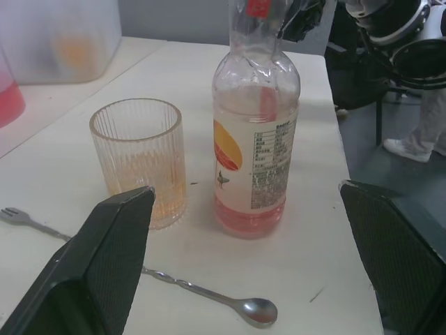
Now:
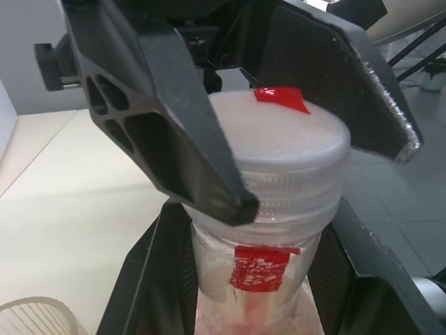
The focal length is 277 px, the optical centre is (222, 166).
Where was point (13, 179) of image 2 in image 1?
[118, 76]
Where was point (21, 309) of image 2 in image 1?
[151, 105]
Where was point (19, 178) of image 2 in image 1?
[122, 77]
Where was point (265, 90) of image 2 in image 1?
out of view
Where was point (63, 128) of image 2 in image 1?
[156, 52]
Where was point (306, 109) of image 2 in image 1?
out of view
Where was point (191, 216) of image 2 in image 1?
out of view
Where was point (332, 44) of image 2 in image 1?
out of view
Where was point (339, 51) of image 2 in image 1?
out of view
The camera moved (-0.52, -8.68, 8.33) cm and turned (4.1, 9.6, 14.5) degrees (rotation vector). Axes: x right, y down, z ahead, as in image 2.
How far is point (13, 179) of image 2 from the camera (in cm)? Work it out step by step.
Same point in image 1: (118, 76)
Lens distortion: small
Corrected for the turn = (118, 76) rotated by (-4.1, -9.6, -14.5) degrees = (45, 127)
Shift in y = 127 - 179 = -52 px
Pixels from centre = 127 - 166 = -39 px
Depth = (focal length × move down - pixels from centre × move ahead) / shift = (277 × (-8.68) - (-39) × 8.33) / (-52) = (-2404.36 - (-324.87)) / (-52) = -2079.49 / (-52) = 40.0 cm
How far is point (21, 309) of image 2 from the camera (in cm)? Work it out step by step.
Same point in image 1: (151, 105)
Lens distortion: small
Corrected for the turn = (151, 105) rotated by (-4.1, -9.6, -14.5) degrees = (89, 149)
Shift in y = 149 - 309 = -160 px
Pixels from centre = 149 - 166 = -17 px
Depth = (focal length × move down - pixels from centre × move ahead) / shift = (277 × (-8.68) - (-17) × 8.33) / (-160) = (-2404.36 - (-141.61)) / (-160) = -2262.75 / (-160) = 14.1 cm
